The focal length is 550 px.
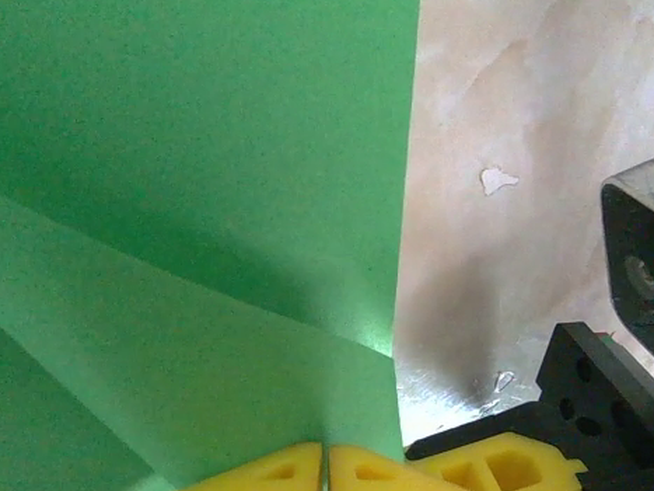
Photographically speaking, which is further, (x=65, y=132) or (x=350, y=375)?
(x=350, y=375)

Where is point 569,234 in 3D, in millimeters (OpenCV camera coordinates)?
(74, -3, 168)

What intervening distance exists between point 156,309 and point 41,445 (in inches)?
1.12

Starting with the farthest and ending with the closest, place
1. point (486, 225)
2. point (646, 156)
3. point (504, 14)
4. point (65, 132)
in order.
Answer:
point (646, 156) > point (486, 225) > point (504, 14) > point (65, 132)

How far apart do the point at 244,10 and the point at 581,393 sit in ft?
0.419

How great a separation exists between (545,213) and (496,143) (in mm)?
37

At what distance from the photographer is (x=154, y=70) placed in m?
0.072

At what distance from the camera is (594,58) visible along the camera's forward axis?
0.143m

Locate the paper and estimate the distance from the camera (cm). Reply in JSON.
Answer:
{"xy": [164, 181], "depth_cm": 7.7}

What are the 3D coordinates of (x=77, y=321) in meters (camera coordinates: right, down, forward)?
(-0.030, 0.009, 0.065)

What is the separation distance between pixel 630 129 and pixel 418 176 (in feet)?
0.321

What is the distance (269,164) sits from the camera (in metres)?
0.088

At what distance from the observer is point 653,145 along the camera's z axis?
0.187 meters

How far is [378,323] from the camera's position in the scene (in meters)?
0.120

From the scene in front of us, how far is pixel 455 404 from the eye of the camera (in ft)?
0.515

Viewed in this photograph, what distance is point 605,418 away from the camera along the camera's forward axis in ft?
0.447

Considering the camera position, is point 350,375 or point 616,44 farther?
point 616,44

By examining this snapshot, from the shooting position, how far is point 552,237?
161 mm
